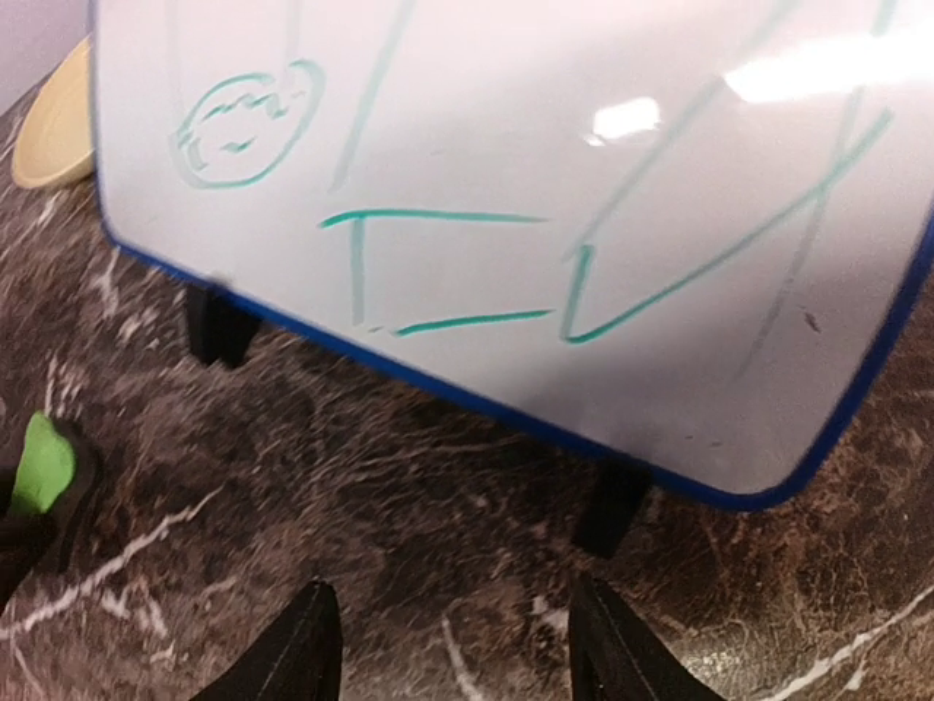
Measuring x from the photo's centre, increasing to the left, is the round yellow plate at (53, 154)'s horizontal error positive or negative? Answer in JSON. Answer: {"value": "positive"}
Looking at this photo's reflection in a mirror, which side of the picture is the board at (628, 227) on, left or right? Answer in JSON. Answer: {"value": "left"}
